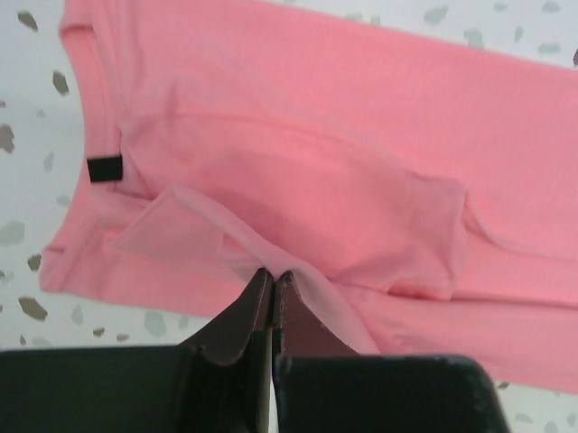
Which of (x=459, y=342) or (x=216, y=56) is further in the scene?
(x=459, y=342)

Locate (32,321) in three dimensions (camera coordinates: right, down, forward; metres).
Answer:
(-0.180, 0.070, 0.239)

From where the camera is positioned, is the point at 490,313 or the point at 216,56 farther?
the point at 490,313

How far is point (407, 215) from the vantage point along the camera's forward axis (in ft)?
0.743

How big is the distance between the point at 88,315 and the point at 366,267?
0.191 metres

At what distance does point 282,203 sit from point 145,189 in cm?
8.7

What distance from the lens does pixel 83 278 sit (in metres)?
0.232

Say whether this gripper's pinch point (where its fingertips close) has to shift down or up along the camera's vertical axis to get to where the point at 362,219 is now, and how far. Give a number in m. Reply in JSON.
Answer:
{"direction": "up", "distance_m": 0.024}

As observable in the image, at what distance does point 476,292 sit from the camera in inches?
9.38

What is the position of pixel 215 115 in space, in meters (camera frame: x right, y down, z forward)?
(-0.049, -0.064, 0.216)

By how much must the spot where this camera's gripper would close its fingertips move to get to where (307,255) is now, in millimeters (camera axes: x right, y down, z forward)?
(16, -1, 81)

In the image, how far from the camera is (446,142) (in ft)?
0.728

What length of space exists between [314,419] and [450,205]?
0.218m

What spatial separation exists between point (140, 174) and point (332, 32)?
14.7cm

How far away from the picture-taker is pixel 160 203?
207mm

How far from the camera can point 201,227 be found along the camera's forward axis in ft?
0.682

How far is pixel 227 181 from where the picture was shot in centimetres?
22.1

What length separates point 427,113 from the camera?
21.9 cm

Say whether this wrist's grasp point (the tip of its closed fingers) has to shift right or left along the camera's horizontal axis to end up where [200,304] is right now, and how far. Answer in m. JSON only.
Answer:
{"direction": "left", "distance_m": 0.056}

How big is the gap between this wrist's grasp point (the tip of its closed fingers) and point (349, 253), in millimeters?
93

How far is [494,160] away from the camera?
0.736 ft

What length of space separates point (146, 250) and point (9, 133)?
0.366ft

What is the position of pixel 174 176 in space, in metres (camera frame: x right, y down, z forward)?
(-0.075, -0.027, 0.220)

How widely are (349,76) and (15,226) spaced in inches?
9.28
